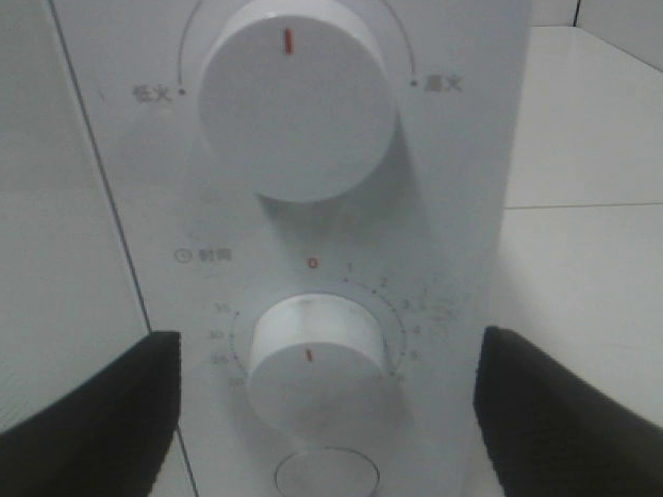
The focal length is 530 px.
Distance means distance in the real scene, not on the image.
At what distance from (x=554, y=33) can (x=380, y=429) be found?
896 millimetres

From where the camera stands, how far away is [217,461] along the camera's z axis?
18.1 centimetres

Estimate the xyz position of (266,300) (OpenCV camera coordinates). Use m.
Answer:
(-0.017, 0.014, 0.142)

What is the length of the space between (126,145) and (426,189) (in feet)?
0.225

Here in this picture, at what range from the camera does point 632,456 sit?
0.072 m

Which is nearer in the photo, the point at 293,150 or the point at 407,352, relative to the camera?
the point at 293,150

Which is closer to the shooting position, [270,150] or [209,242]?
[270,150]

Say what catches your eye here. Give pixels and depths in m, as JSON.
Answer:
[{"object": "power knob", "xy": [298, 101], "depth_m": 0.095}, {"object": "timer knob", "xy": [313, 351], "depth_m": 0.130}, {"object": "round button", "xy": [327, 479], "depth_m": 0.186}]

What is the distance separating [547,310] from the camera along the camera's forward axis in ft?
1.064

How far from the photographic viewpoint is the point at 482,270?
0.138m

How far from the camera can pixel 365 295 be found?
14.1cm

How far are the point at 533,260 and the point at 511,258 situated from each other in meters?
0.014

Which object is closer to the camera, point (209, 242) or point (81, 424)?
point (81, 424)

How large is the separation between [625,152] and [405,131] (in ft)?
1.526

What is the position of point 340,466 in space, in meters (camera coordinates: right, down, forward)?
(0.003, 0.073, 0.182)

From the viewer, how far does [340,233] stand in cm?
13.0

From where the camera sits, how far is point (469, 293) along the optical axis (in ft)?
0.464

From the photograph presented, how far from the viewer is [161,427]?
0.351 feet
